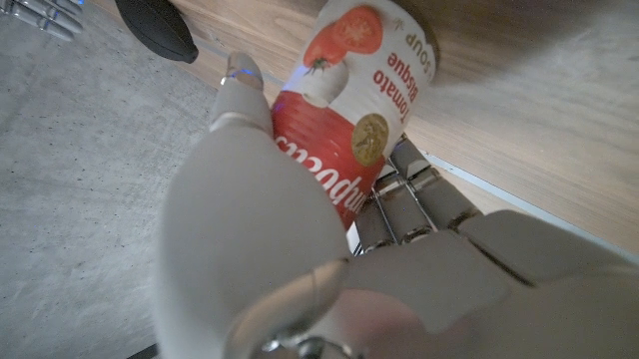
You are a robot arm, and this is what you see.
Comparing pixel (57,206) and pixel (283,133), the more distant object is pixel (57,206).
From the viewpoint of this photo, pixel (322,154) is 83 millimetres away.
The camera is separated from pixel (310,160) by 84 millimetres.
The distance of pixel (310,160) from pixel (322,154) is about 5 millimetres.
